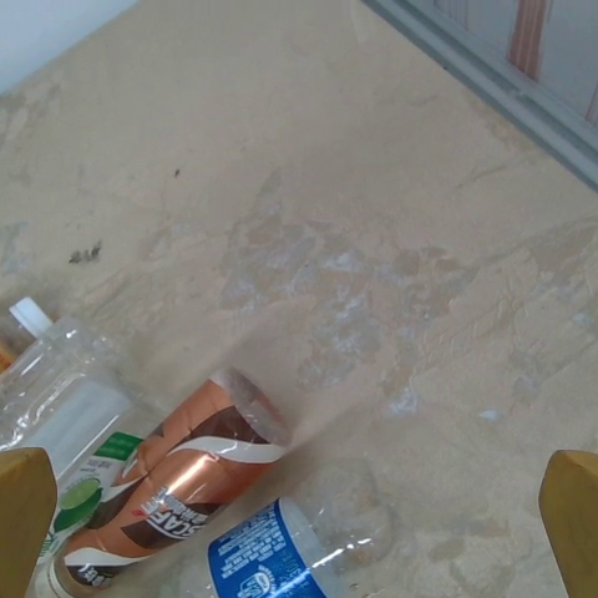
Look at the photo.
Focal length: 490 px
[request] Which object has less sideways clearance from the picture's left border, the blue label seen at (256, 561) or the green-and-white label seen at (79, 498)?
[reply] the green-and-white label
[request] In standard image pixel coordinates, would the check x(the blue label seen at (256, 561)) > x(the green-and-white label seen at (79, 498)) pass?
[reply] yes
